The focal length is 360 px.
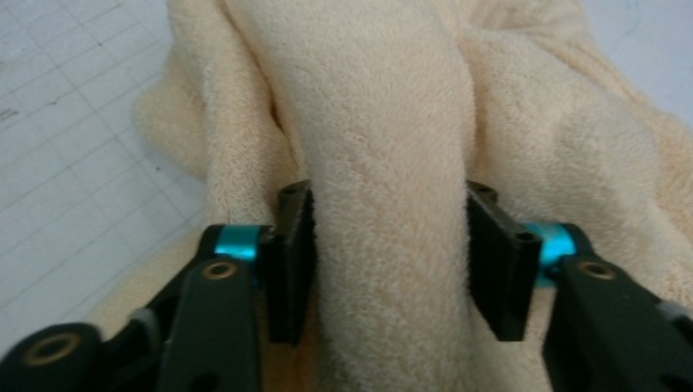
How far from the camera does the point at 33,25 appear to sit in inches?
7.61

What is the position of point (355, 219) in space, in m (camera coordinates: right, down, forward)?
(0.002, 0.006, 0.084)

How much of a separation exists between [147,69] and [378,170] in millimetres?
158

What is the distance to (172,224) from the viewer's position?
0.149 meters

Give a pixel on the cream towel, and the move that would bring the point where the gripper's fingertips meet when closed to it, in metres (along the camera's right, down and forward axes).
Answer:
[384,204], offset (0.000, -0.004, -0.029)

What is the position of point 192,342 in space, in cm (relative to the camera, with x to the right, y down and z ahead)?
(-2.2, 2.1, 5.0)

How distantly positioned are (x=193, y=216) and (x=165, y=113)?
0.159ft

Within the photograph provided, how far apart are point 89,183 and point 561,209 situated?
184mm

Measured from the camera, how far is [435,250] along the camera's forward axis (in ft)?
0.271

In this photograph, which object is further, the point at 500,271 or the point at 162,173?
the point at 162,173

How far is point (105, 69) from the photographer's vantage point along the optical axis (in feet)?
0.597

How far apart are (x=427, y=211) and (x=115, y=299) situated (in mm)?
107

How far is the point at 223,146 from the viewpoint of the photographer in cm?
10.2

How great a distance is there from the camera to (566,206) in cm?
10.1

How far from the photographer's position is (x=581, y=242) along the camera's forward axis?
7.8 centimetres

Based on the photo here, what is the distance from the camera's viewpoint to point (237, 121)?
10.6cm

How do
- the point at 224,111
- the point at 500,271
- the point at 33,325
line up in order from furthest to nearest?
1. the point at 33,325
2. the point at 224,111
3. the point at 500,271

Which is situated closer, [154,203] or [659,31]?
[154,203]
